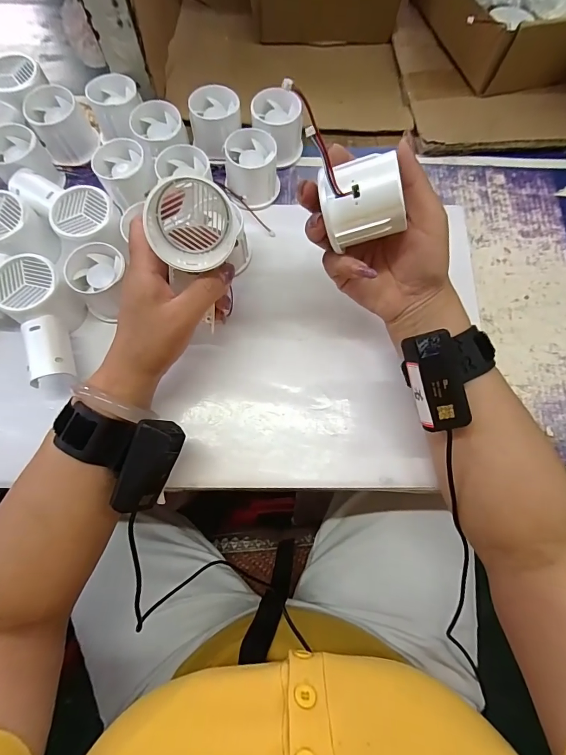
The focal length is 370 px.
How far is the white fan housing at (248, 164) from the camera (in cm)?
38.4
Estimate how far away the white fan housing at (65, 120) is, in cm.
39.2
